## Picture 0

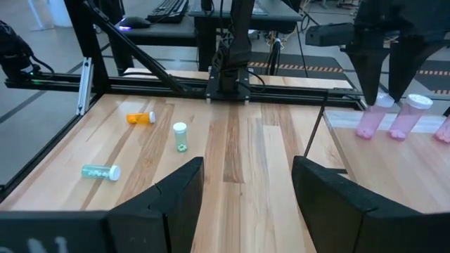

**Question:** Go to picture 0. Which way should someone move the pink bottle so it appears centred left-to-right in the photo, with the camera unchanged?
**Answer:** left

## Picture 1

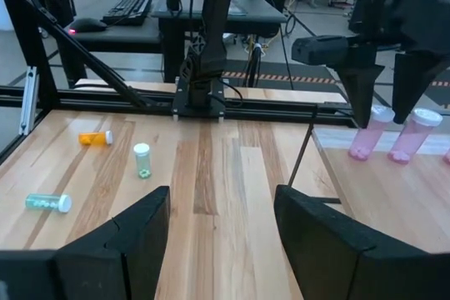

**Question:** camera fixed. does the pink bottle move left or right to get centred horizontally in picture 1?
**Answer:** left

